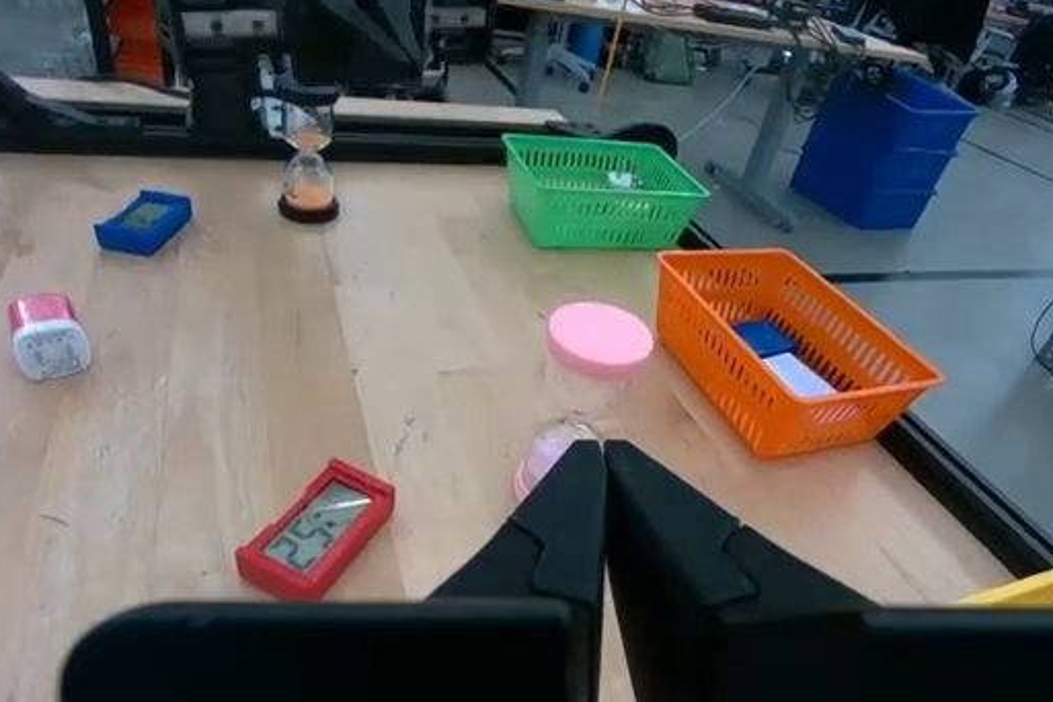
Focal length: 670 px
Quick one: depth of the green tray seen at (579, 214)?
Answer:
Approx. 20.2 inches.
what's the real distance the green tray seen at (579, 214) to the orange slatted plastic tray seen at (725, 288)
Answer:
Approx. 4.9 inches.
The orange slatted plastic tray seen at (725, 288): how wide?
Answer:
Approx. 6.4 inches.
